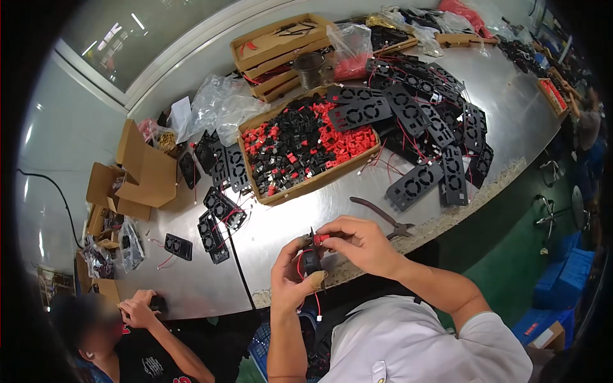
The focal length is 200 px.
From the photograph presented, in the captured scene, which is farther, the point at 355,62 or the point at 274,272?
the point at 355,62

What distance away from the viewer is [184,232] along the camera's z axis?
48.2cm

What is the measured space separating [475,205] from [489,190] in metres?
0.071

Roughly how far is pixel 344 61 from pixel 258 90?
0.874ft

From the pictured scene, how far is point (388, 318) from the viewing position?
13.39 inches

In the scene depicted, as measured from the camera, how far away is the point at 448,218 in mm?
362

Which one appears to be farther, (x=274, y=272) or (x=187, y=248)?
(x=187, y=248)

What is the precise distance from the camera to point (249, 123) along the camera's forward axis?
50.4 centimetres

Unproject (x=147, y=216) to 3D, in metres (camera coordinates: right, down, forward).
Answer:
(-0.642, 0.078, 0.539)

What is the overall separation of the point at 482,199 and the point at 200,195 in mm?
758

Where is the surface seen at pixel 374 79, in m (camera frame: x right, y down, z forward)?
(0.170, -0.336, 0.475)

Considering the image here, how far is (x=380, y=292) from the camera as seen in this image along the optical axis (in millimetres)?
502

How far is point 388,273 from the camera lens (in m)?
0.261

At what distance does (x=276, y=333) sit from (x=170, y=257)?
1.389ft

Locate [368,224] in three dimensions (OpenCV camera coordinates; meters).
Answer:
(0.072, 0.040, 0.263)

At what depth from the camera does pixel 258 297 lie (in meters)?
0.399

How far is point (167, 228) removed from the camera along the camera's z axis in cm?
50.0

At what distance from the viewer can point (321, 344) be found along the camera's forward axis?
0.490m

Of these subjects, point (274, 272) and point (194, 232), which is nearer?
point (274, 272)

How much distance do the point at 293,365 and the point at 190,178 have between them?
0.575 metres

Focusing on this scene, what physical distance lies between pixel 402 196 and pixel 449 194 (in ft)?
0.369
